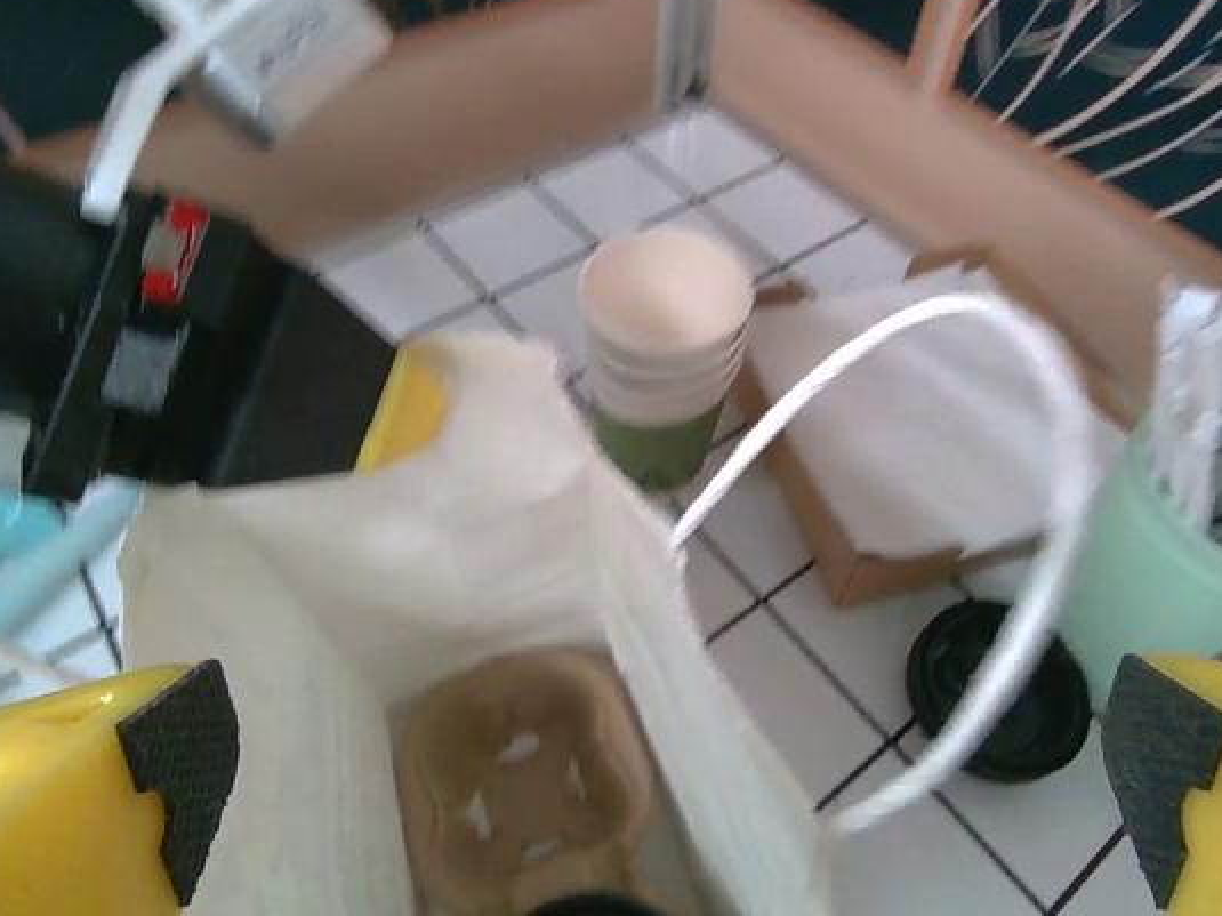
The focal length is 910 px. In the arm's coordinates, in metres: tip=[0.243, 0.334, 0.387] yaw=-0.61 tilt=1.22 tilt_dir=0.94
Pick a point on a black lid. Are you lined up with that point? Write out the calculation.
Black lid: pixel (1042, 732)
Where the gripper would land if lowered straight down: below the picture
Gap right in the picture ≈ 0.214 m
Gap up in the picture ≈ 0.141 m
Picture right, in the arm's axes = (cos(yaw), sin(yaw)) = (cos(-0.61), sin(-0.61)) = (0.820, -0.573)
Picture up, in the arm's axes = (-sin(yaw), cos(yaw)) = (0.573, 0.820)
Move = gap right × picture right + gap up × picture up = 0.214 × (0.820, -0.573) + 0.141 × (0.573, 0.820) = (0.256, -0.007) m
Goal = tip + move = (0.243, 0.334) + (0.256, -0.007) = (0.499, 0.327) m
Distance to move = √(0.256² + (-0.007)²) = 0.256 m
Lined up (within 0.02 m)? 0.256 ≥ 0.02, so no
